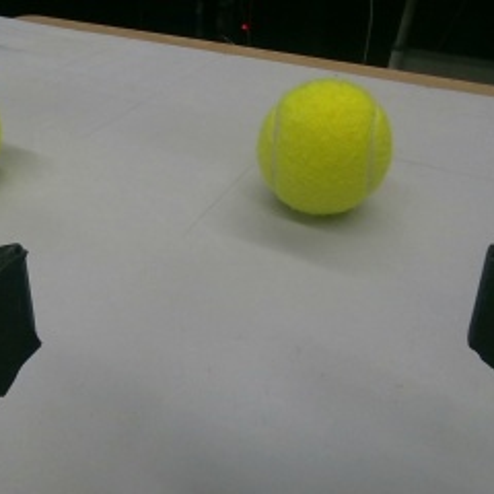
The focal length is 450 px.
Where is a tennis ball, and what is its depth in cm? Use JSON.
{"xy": [324, 145], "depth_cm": 19.5}
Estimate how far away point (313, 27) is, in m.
1.50
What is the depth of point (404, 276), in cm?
20.1
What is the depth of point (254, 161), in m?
0.28
